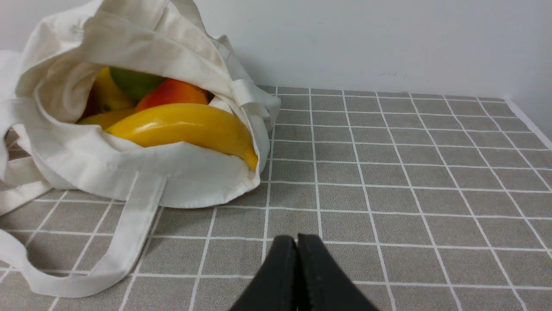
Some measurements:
The depth of the bag near (172, 172) is 33.7 centimetres.
Relative to the camera, the surface at (206, 277) sits at a depth of 31.0 centimetres.
The distance from the camera to the surface at (115, 143) is 33.3 centimetres.
From the camera's viewpoint, the farther of the surface at (214, 283) and the surface at (343, 49) is the surface at (343, 49).
In camera coordinates, the surface at (118, 75) has a depth of 41.0 centimetres.
Looking through the camera, the surface at (449, 287) is about 30.9 centimetres away.
Measured from the camera, the surface at (150, 216) is 33.6 centimetres away.
